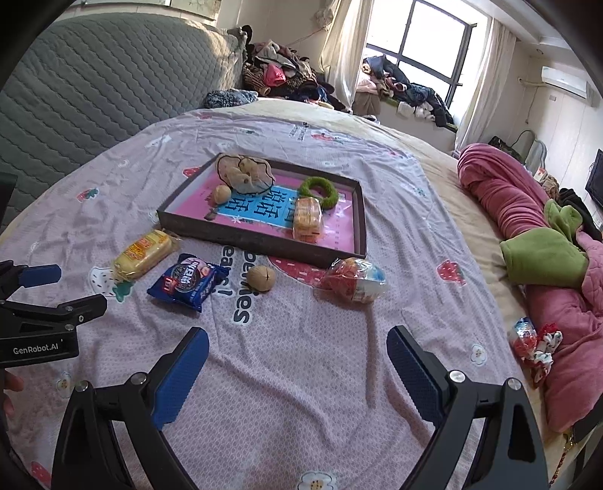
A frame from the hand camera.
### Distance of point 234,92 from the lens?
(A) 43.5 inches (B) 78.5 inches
A

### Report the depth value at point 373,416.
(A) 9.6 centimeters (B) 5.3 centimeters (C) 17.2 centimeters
C

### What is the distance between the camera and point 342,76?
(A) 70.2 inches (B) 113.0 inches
A

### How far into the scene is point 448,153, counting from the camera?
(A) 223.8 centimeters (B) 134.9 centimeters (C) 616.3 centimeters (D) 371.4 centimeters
A

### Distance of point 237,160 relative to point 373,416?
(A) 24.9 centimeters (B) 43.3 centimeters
B

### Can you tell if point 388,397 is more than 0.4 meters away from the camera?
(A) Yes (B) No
B

